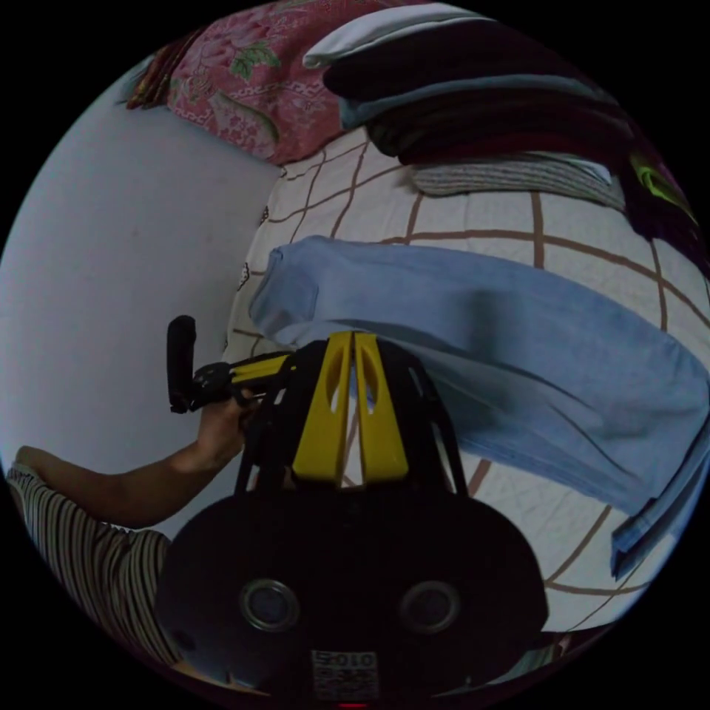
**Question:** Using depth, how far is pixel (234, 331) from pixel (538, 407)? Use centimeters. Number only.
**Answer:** 90.0

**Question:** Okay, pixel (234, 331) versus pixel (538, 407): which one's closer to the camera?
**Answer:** pixel (538, 407)

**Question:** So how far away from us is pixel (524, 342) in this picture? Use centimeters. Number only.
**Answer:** 20.2

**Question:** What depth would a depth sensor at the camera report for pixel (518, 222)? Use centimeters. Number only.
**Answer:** 21.1

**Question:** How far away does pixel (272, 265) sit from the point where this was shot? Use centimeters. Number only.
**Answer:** 57.3

